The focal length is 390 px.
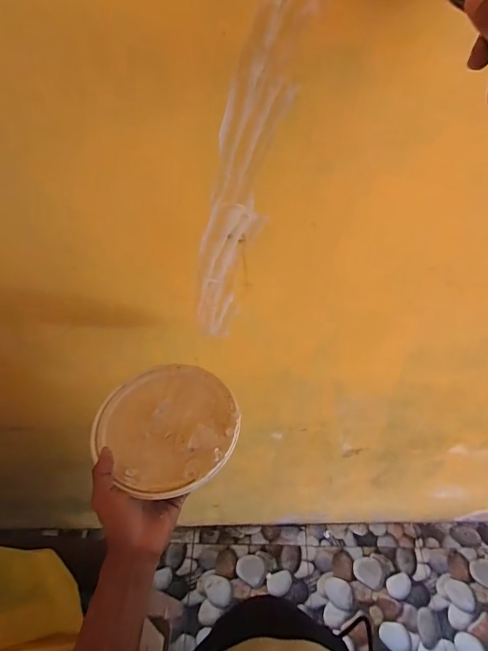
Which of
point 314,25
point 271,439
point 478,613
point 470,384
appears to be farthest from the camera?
point 478,613

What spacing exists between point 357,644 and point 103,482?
49.66 inches

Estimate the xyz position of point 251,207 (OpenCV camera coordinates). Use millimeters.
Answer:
(8, -132, 434)

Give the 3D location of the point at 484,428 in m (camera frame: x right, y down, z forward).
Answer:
(0.546, 0.234, 0.876)

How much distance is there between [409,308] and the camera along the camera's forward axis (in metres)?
0.559

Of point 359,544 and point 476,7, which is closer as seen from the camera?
point 476,7

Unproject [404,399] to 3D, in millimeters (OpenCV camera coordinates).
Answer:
(310, 143, 747)

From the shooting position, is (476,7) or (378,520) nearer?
(476,7)

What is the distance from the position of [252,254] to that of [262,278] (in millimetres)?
43

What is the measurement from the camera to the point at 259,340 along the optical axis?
617mm

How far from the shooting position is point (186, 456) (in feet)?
1.483

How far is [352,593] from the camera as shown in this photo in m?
1.316

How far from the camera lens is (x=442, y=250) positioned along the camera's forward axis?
47.7 cm

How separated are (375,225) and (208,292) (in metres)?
0.230

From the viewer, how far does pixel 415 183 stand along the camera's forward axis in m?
0.422

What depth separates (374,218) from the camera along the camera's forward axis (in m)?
0.451

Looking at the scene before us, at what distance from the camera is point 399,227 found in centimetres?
46.2

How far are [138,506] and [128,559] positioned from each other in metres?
0.050

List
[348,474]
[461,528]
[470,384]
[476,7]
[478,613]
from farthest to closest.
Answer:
[461,528] → [478,613] → [348,474] → [470,384] → [476,7]

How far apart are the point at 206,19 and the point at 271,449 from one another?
819 mm

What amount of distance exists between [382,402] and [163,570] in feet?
3.452

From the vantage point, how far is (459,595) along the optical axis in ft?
4.270
